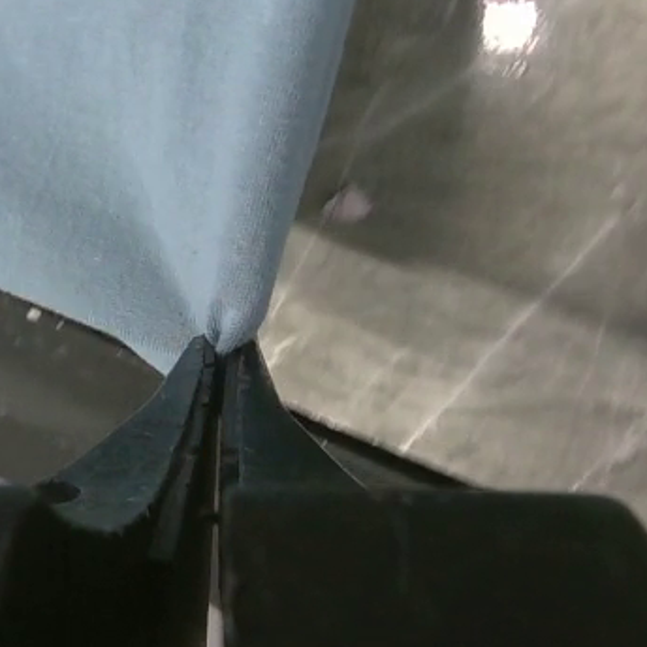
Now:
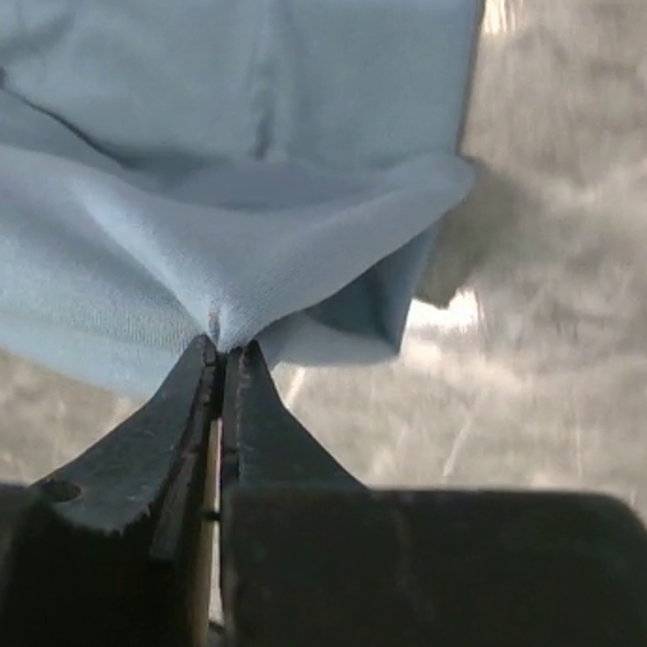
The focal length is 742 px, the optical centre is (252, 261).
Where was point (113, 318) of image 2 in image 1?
moved
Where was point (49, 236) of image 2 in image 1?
moved
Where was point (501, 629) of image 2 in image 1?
on the gripper
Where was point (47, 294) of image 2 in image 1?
moved
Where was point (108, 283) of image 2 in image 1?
moved
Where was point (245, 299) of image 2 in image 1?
moved
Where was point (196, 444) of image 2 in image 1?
on the gripper
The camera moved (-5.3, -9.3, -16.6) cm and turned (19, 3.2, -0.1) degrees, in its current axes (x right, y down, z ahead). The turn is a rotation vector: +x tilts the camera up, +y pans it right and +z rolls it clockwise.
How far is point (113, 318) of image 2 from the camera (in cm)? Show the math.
Same point in image 1: it moved, so can't triangulate
Estimated depth ≈ 16.7 cm
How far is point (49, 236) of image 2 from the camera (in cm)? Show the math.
Same point in image 1: it moved, so can't triangulate
Estimated depth ≈ 17.9 cm
